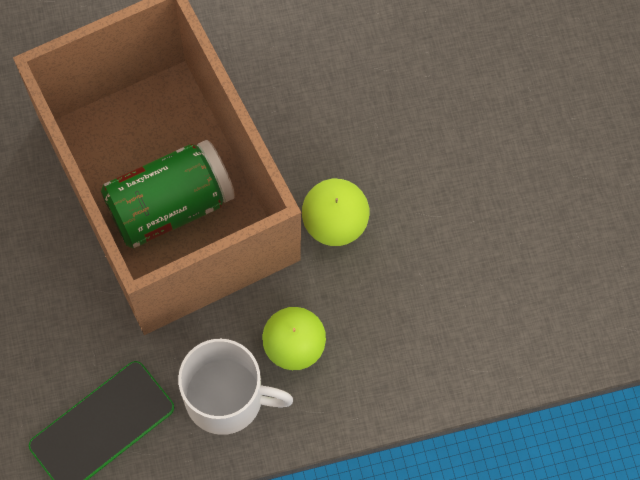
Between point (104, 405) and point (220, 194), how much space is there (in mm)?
271

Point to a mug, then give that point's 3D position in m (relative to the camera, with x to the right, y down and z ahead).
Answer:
(225, 387), at (-0.107, 0.167, 1.639)

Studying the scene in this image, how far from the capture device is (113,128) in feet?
5.694

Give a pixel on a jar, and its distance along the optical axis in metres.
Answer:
[168, 193], 1.628 metres

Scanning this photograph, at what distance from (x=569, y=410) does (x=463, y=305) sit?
27.42 inches

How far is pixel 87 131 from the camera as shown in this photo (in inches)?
68.26

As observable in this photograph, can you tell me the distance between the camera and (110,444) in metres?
1.612

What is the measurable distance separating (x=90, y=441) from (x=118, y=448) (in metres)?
0.032

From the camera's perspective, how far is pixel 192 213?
1.648 metres

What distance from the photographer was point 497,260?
169.6 cm

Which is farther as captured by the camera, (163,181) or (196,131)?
(196,131)

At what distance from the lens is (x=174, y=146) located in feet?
5.675

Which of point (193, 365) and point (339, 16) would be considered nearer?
point (193, 365)

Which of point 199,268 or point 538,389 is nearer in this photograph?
point 199,268

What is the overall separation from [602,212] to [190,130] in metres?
0.499

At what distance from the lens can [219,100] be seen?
164.1 centimetres

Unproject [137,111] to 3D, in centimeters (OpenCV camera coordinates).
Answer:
(-21.9, -15.4, 174.3)

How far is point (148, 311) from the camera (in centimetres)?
158.5

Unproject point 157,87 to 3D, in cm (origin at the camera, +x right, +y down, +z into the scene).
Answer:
(-19.6, -18.4, 175.3)
